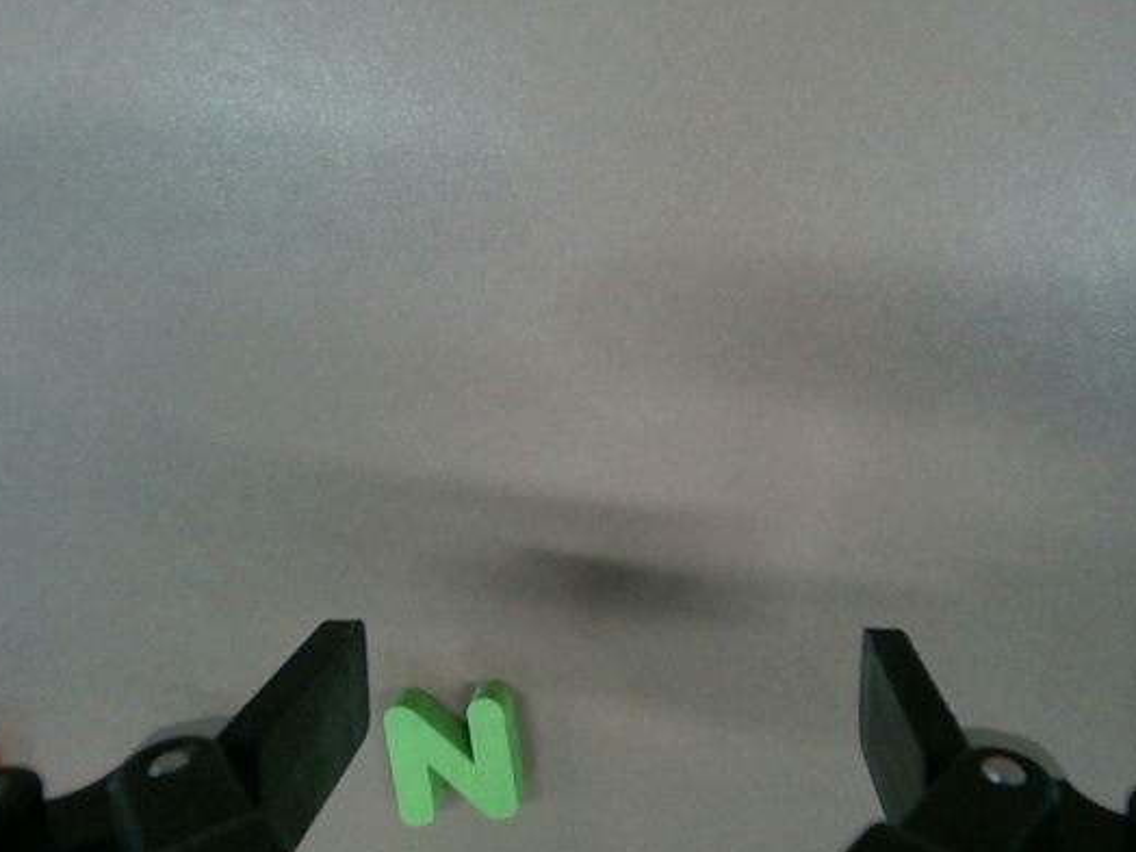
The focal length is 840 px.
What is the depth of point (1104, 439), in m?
0.192
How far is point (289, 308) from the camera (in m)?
0.194
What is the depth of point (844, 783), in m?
0.207
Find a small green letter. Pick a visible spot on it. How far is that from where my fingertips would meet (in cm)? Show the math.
Where the fingertips would meet: pixel (615, 667), depth ≈ 16.4 cm
Small green letter: pixel (432, 746), depth ≈ 20.0 cm
Ahead = object depth - fingertip depth = 20.0 - 16.4 = 3.6 cm
Right of the fingertips ≈ -4.6 cm
Down from the fingertips ≈ 3.3 cm
Total distance = √(ahead² + right² + down²) = √(3.6² + (-4.6)² + 3.3²) = 6.7 cm
